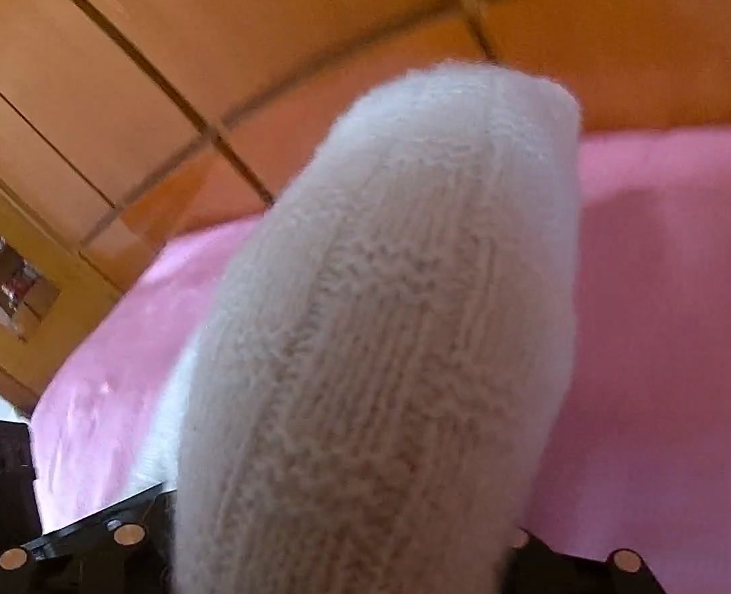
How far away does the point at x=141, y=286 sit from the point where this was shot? 738 millimeters
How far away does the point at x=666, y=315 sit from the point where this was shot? 178 millimeters
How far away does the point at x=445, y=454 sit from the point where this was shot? 64 millimeters
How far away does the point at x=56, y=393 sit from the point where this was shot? 639 millimeters
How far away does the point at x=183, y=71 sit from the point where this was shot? 426 millimeters
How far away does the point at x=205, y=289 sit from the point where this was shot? 543 millimeters
